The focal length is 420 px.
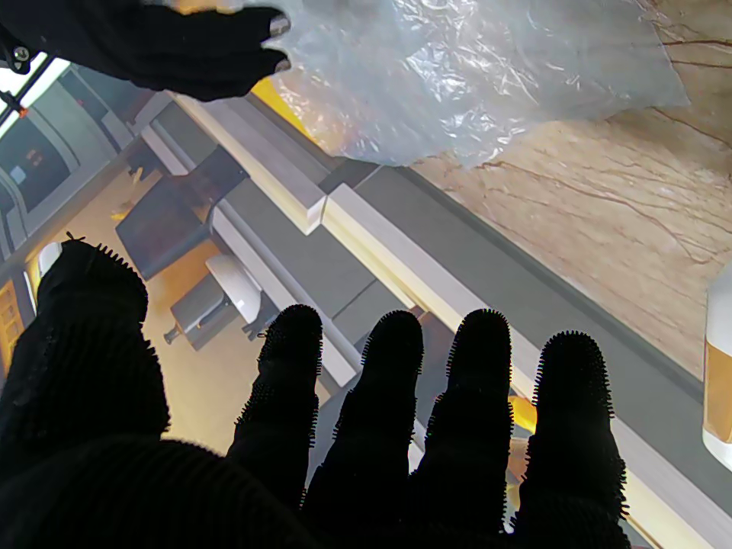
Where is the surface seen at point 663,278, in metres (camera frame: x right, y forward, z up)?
(0.234, 0.338, -0.004)

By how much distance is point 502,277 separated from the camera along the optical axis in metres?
0.531

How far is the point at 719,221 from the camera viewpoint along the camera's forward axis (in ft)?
0.801

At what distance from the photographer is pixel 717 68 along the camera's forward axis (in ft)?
0.580

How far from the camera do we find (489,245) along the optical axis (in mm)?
552

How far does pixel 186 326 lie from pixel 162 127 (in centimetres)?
45.8

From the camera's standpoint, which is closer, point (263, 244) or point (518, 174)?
point (518, 174)

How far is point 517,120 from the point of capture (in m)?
0.301

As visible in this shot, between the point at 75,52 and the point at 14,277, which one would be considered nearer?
the point at 75,52

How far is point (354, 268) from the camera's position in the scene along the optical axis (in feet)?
1.934

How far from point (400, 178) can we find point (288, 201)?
182 mm

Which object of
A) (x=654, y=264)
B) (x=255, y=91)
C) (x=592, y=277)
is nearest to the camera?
(x=654, y=264)

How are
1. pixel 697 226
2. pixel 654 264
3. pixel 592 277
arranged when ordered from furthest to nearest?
1. pixel 592 277
2. pixel 654 264
3. pixel 697 226

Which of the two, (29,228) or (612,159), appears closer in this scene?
(612,159)

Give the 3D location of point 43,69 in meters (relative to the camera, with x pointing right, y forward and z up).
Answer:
(-0.811, 1.014, 0.516)

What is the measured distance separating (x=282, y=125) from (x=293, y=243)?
244 millimetres

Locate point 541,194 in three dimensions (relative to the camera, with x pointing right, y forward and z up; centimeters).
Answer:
(15.6, 38.3, 7.1)

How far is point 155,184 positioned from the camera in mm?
785

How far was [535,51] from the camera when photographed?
24.7 cm

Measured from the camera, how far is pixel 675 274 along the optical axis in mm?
321

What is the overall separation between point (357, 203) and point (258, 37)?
0.380 metres

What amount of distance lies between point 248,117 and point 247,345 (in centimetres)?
43.8

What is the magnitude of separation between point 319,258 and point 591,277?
0.346 meters
